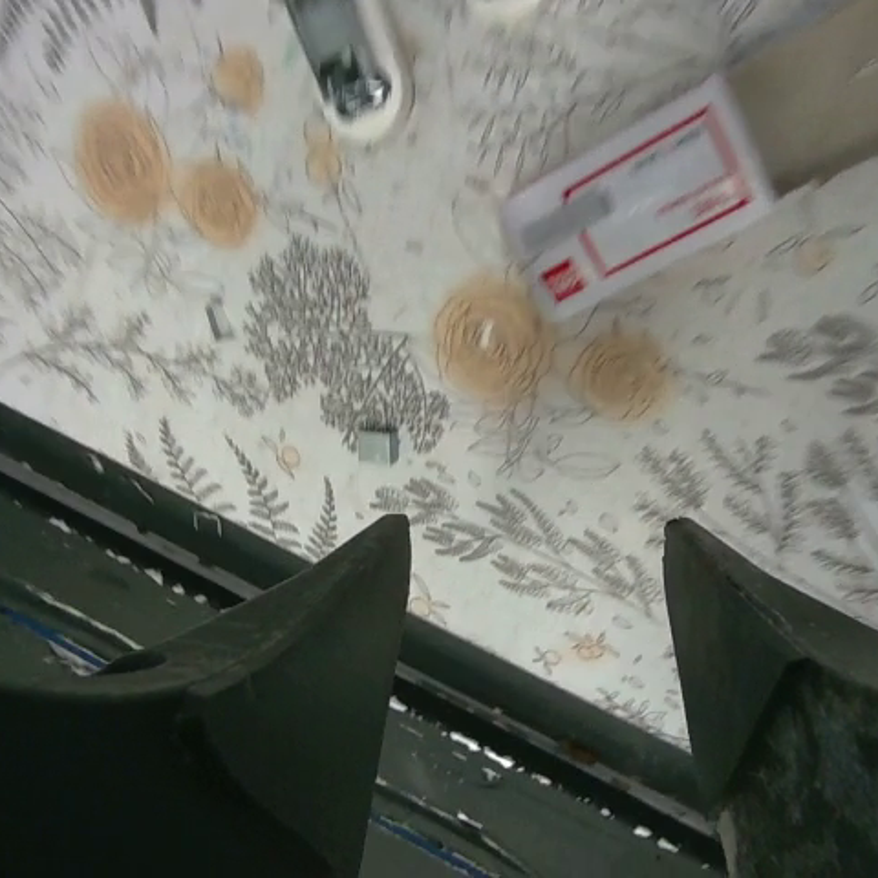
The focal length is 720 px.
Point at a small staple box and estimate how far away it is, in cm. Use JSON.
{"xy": [675, 183], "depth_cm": 18.3}
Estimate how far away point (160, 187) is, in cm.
24.5
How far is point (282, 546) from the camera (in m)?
0.277
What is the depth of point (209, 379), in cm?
26.3
